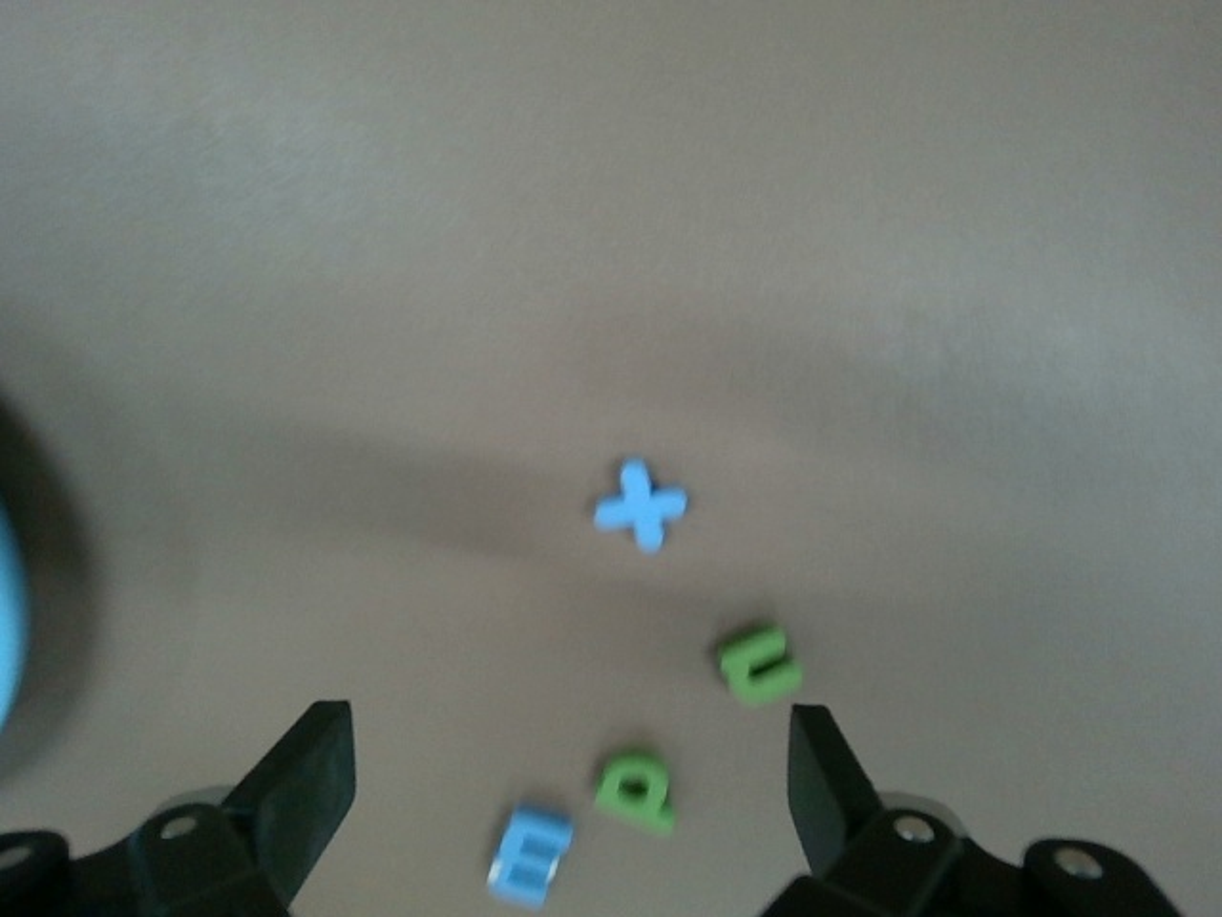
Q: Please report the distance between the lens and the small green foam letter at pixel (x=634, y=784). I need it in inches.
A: It's about 10.9 inches away.
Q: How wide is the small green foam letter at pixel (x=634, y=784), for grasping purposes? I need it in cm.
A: Maybe 2.5 centimeters.
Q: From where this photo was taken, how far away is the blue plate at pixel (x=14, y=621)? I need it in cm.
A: It's 23.2 centimeters away.
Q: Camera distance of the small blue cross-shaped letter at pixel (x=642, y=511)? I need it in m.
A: 0.245 meters or so.
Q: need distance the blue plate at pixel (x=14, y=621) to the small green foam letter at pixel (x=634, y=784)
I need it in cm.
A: Around 21.4 centimeters.
